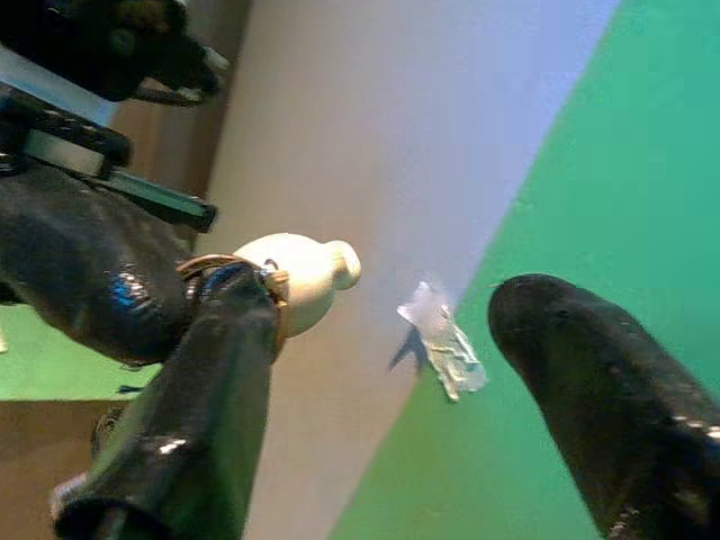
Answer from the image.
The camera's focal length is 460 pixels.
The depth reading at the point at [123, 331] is 8 cm.
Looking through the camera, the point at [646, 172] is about 14 cm away.
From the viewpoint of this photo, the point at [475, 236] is 21 cm away.
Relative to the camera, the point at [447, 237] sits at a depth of 23 cm.
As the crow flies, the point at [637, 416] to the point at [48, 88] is 16 cm.
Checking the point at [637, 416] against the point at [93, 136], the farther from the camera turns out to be the point at [93, 136].
